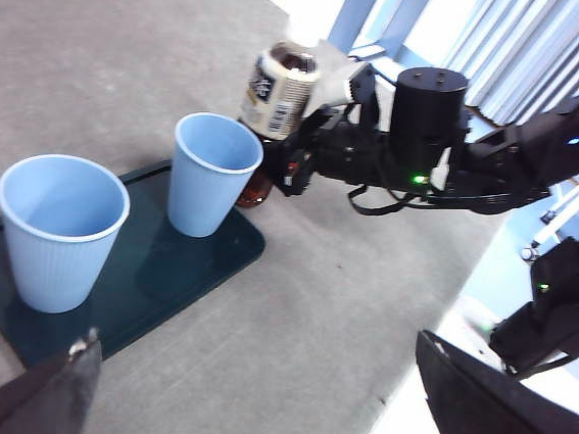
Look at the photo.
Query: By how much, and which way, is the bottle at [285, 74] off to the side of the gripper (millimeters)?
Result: 22 mm to the right
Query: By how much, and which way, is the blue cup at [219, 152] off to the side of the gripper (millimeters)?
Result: 44 mm to the left
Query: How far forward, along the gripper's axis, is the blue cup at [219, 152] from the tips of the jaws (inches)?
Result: 14.8 in
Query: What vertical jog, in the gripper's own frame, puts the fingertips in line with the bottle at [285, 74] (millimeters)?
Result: 61 mm up
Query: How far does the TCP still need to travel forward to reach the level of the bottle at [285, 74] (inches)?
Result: 13.7 in
